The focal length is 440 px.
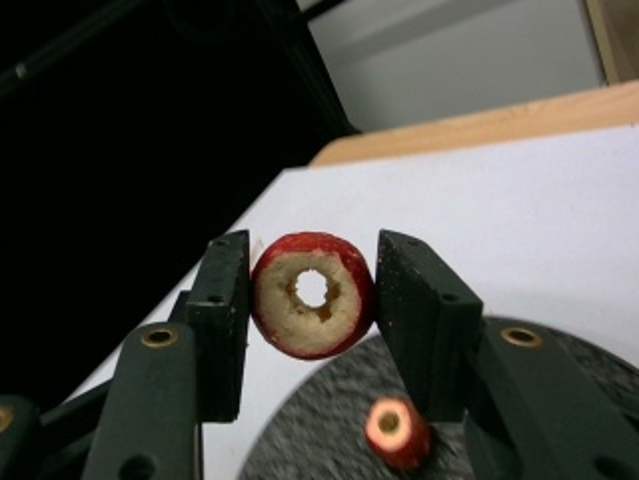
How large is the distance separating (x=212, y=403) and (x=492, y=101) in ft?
5.34

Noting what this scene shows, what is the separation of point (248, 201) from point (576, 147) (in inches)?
52.35

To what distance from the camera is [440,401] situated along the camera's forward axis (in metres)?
0.08

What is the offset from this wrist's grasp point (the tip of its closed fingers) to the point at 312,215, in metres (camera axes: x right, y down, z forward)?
(-0.006, -0.034, 0.371)

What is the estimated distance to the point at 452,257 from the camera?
0.32 m

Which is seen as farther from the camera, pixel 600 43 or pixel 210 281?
pixel 600 43

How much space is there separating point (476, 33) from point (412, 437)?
147.0cm

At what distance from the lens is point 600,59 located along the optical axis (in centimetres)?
128.9

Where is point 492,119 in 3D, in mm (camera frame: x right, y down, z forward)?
(177, -125, 467)

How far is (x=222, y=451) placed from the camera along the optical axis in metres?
0.29

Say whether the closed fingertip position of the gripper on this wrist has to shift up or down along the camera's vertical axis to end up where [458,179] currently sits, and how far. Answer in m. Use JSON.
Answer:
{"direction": "up", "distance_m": 0.058}

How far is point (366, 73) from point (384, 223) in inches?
56.64

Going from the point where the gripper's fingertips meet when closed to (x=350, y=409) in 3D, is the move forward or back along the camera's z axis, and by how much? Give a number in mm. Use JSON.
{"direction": "forward", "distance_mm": 131}

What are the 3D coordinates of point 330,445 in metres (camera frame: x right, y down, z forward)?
(0.005, 0.110, 0.235)

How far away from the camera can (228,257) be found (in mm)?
93

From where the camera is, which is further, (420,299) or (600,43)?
(600,43)

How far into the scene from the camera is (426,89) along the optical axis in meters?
1.60

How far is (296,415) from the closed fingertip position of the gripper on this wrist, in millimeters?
170

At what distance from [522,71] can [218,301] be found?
1568 millimetres

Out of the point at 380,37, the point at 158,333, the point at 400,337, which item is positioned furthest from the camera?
the point at 380,37

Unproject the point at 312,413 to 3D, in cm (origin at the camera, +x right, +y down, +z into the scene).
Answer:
(-0.5, 9.9, 25.0)

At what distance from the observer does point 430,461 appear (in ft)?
0.68

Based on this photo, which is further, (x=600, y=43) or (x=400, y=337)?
(x=600, y=43)

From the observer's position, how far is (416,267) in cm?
8.6

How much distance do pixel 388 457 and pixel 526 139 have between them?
1.028 feet

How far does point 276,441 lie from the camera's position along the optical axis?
246 mm

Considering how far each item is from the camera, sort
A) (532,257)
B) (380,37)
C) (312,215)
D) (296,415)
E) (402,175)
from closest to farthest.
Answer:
1. (296,415)
2. (532,257)
3. (402,175)
4. (312,215)
5. (380,37)
